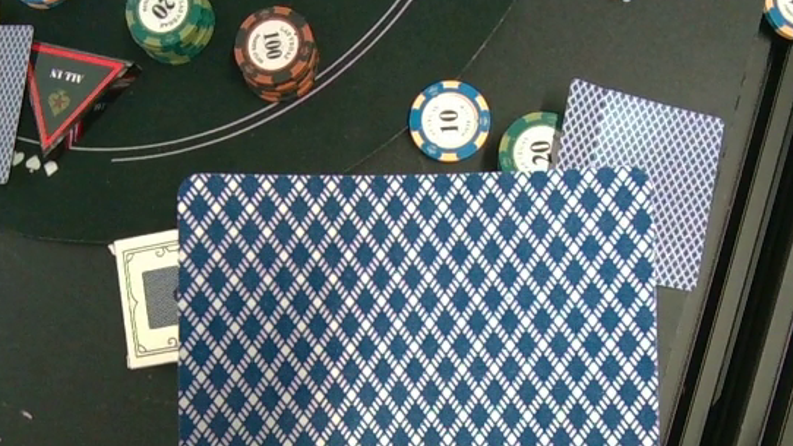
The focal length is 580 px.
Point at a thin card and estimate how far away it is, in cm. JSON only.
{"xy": [145, 258], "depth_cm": 28.1}
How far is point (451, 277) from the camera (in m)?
0.074
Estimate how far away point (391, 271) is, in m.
0.075
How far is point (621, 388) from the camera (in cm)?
7.2
